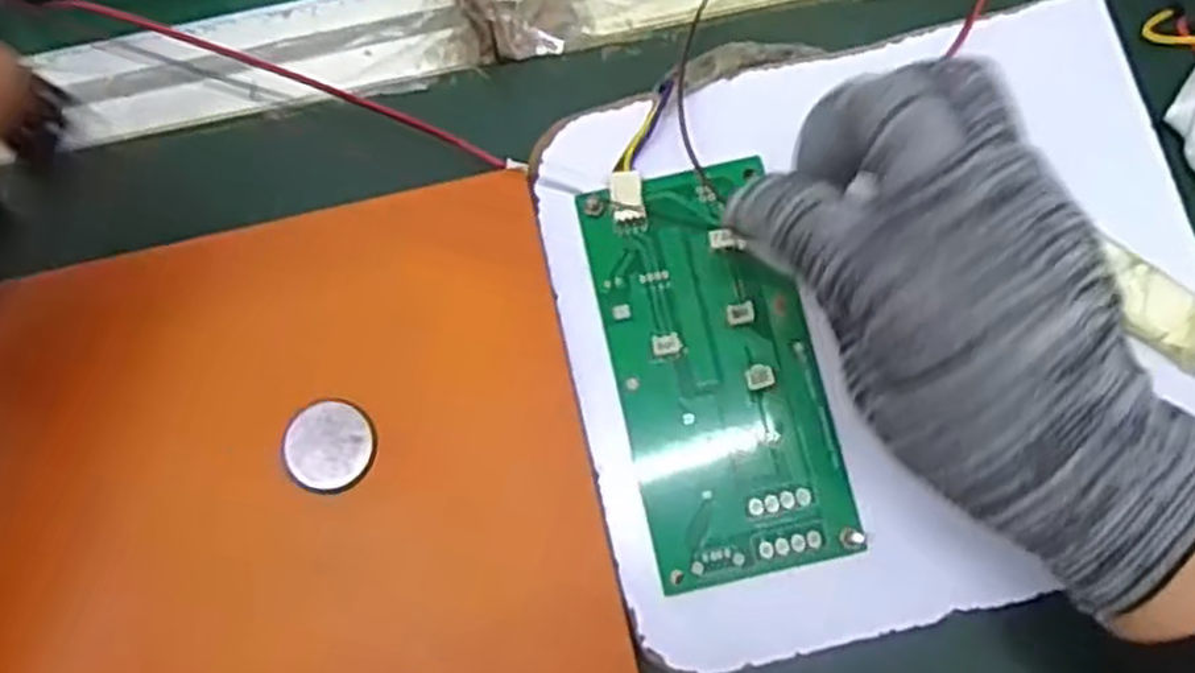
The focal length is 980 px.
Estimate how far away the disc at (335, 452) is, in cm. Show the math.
Edge pixels: (281, 446), (376, 446)
Actual size: about 3.0 cm
Size in the image = 376 - 281 = 95 px
Distance = focal length * actual size / size in the image = 980 * 3.0 / 95 = 30.9 cm
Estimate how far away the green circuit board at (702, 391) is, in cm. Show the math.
Edge pixels: (606, 190), (702, 589)
Actual size: about 13.3 cm
Size in the image = sqrt((702 - 606)^2 + (589 - 190)^2) = 410 px
Distance = focal length * actual size / size in the image = 980 * 13.3 / 410 = 31.8 cm
